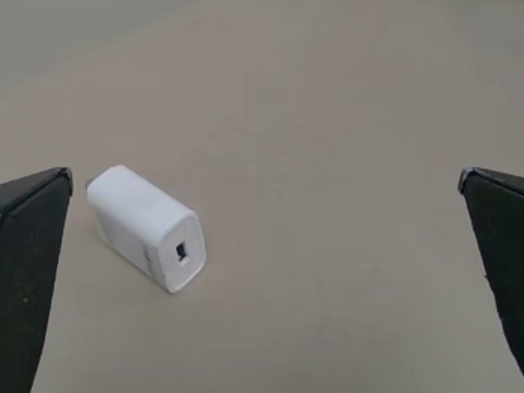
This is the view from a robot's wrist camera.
What's the span of the small plain white rectangular block along its longest direction (mm)? 54 millimeters.
How far back from the lens is the small plain white rectangular block (mm)? 214 millimeters.
